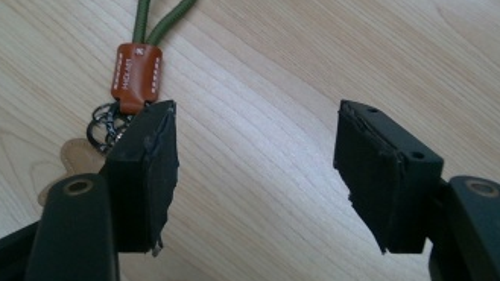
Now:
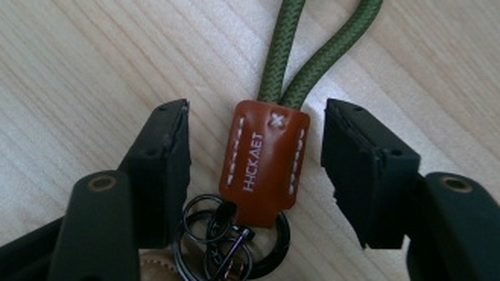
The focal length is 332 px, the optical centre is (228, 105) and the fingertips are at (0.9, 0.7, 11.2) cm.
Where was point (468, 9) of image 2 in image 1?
out of view
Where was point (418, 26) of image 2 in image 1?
[225, 1]
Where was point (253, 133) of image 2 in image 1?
[126, 59]
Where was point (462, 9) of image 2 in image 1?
out of view
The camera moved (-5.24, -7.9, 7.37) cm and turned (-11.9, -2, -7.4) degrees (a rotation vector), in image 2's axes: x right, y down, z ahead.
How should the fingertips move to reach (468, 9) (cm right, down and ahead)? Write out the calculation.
In image 1: out of view, so can't triangulate
Depth by eye ≈ 12.0 cm
Right of the camera = (x - centre x) × depth / focal length = (468 - 228) × 12.0 / 332 = 8.7 cm
Down from the camera = (y - centre y) × depth / focal length = (9 - 105) × 12.0 / 332 = -3.5 cm
From the fingertips = (right, down, depth) - fingertips = (8.7, -3.5, 12.0) - (0.9, 0.7, 11.2) = (7.8, -4.2, 0.8) cm
Between the fingers? no
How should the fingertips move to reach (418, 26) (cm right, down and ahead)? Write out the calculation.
In image 1: (225, 1)
Lens distortion: small
With the camera's turn undone = (225, 1) rotated by (11.9, 2, 7.4) degrees = (256, -80)
Parallax in x = 256 - 418 = -162 px
Pixels from centre = 256 - 228 = 28 px
Depth = (focal length × move right - pixels from centre × move ahead) / parallax = (332 × (-5.24) - 28 × 7.37) / (-162) = (-1739.68 - 206.36) / (-162) = -1946.04 / (-162) = 12.0 cm
Right of the camera = (x - centre x) × depth / focal length = (418 - 228) × 12.0 / 332 = 6.9 cm
Down from the camera = (y - centre y) × depth / focal length = (26 - 105) × 12.0 / 332 = -2.9 cm
From the fingertips = (right, down, depth) - fingertips = (6.9, -2.9, 12.0) - (0.9, 0.7, 11.2) = (6.0, -3.6, 0.8) cm
Between the fingers? no
